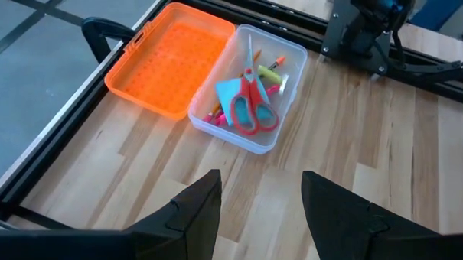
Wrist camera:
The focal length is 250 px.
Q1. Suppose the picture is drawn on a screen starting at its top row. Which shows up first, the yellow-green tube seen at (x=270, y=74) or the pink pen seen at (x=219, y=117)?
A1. the yellow-green tube

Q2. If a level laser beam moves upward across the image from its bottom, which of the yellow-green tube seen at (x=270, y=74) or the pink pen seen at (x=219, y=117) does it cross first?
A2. the pink pen

